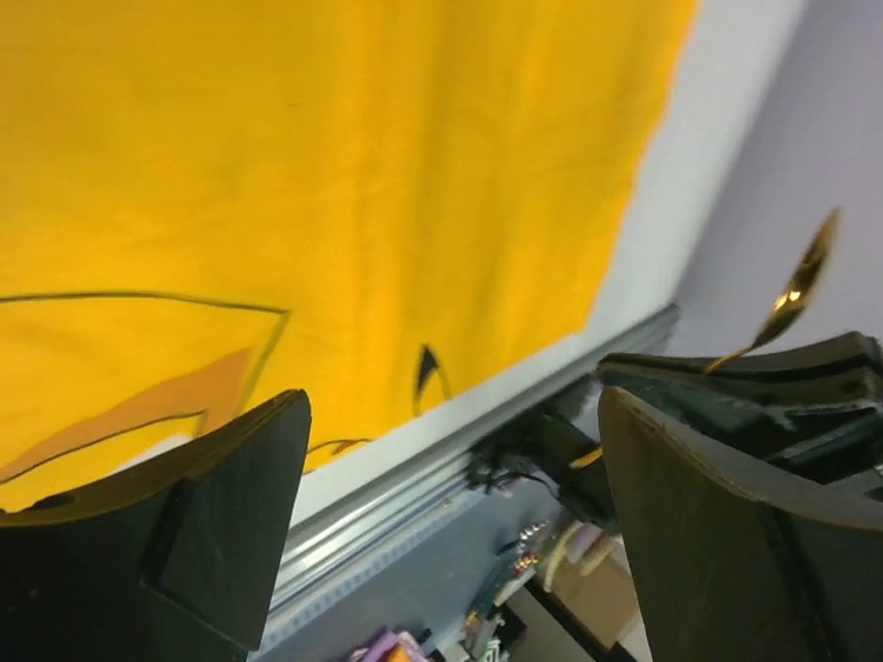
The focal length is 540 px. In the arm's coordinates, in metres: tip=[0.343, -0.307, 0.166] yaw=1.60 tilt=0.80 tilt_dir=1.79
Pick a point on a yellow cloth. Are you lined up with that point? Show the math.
Yellow cloth: at (262, 199)
Going straight down, the gripper lands at: (217, 223)
Offset right in the image ≈ 0.021 m
Offset up in the image ≈ 0.003 m
Image right, in the arm's axes = (cos(yaw), sin(yaw)) = (cos(1.60), sin(1.60)) = (-0.029, 1.000)
Image up, in the arm's axes = (-sin(yaw), cos(yaw)) = (-1.000, -0.029)
Move = offset right · image right + offset up · image up = 0.021 · (-0.029, 1.000) + 0.003 · (-1.000, -0.029) = (-0.004, 0.021) m
New position = tip + move = (0.343, -0.307) + (-0.004, 0.021) = (0.339, -0.286) m
Length of the move = √((-0.004)² + 0.021²) = 0.021 m
Lined up (within 0.02 m)? 0.021 ≥ 0.02, so no
